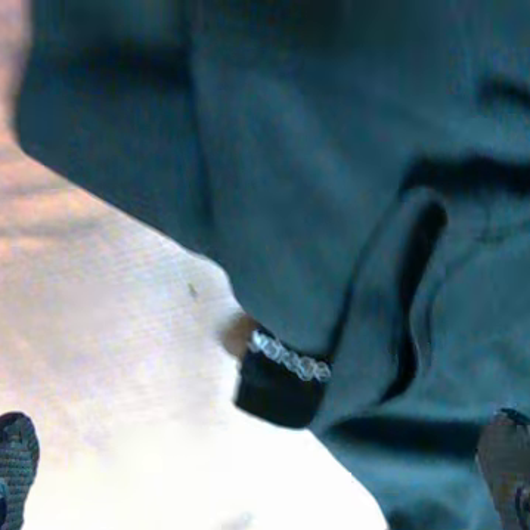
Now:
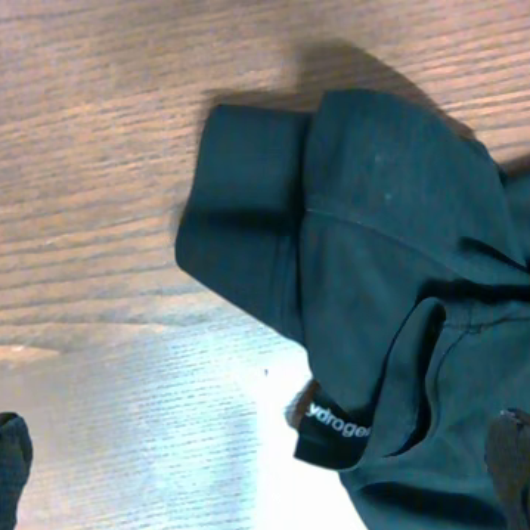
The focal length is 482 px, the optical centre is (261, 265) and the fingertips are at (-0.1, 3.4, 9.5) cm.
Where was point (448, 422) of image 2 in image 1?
[445, 360]
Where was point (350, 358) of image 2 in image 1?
[294, 285]
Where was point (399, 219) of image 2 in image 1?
[369, 52]
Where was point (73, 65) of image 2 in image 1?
out of view
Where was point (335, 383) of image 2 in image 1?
[275, 321]
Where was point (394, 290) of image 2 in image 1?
[362, 177]
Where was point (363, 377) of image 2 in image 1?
[317, 310]
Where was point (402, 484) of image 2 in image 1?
[384, 418]
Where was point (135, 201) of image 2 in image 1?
out of view
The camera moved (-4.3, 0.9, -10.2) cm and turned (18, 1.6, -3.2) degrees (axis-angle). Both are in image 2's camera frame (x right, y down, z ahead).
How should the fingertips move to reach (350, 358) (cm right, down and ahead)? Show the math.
Match in image 1: (294, 285)
Lens distortion: small
Without the rotation = (294, 285) rotated by (-18, -1.6, 3.2) degrees = (276, 445)
Disparity in y = 445 − 358 = 87 px
Pixels from centre = 445 − 265 = 180 px
Depth = (focal length × move down − pixels from centre × move ahead) / disparity = (482 × 0.9 − 180 × (-10.2)) / 87 = (433.8 − (-1836)) / 87 = 2269.8 / 87 = 26.1 cm
Right of the camera = (x − centre x) × depth / focal length = (350 − 261) × 26.1 / 482 = 4.8 cm
Down from the camera = (y − centre y) × depth / focal length = (358 − 265) × 26.1 / 482 = 5.0 cm
Offset = (right, down, depth) − fingertips = (4.8, 5.0, 26.1) − (-0.1, 3.4, 9.5) = (4.9, 1.6, 16.6) cm
Between the fingers? no
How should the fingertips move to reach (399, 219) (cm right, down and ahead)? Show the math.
Match in image 1: (369, 52)
Lens distortion: small
Without the rotation = (369, 52) rotated by (-18, -1.6, 3.2) degrees = (354, 222)
Disparity in x = 354 − 399 = -45 px
Pixels from centre = 354 − 261 = 93 px
Depth = (focal length × move right − pixels from centre × move ahead) / disparity = (482 × (-4.3) − 93 × (-10.2)) / (-45) = (-2072.6 − (-948.6)) / (-45) = -1124 / (-45) = 25.0 cm
Right of the camera = (x − centre x) × depth / focal length = (399 − 261) × 25.0 / 482 = 7.2 cm
Down from the camera = (y − centre y) × depth / focal length = (219 − 265) × 25.0 / 482 = -2.4 cm
Offset = (right, down, depth) − fingertips = (7.2, -2.4, 25.0) − (-0.1, 3.4, 9.5) = (7.3, -5.8, 15.5) cm
Between the fingers? no
